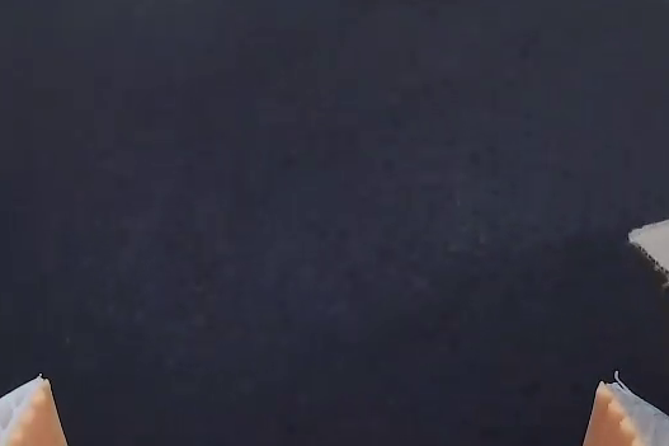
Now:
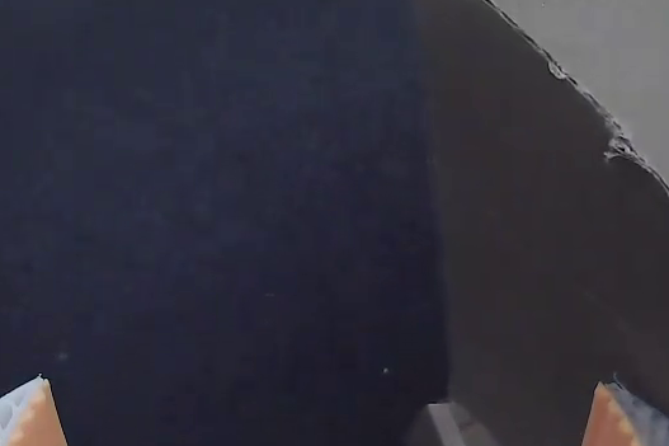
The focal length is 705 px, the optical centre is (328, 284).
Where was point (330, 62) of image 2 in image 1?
[576, 263]
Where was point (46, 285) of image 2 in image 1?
out of view
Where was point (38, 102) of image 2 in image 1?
[237, 251]
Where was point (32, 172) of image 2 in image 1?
[229, 342]
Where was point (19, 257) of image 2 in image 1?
[210, 444]
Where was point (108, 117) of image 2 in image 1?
[325, 291]
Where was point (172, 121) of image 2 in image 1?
[401, 311]
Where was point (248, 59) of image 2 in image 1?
[488, 245]
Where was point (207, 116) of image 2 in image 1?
[442, 312]
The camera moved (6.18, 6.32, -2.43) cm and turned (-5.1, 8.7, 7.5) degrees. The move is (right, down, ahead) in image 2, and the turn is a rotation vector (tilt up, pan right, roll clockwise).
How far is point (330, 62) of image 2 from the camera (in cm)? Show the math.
In image 1: (576, 263)
Lens distortion: too large to triangulate
Depth ≈ 34.1 cm
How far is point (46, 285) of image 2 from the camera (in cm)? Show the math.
In image 1: out of view, so can't triangulate
Depth ≈ 29.7 cm
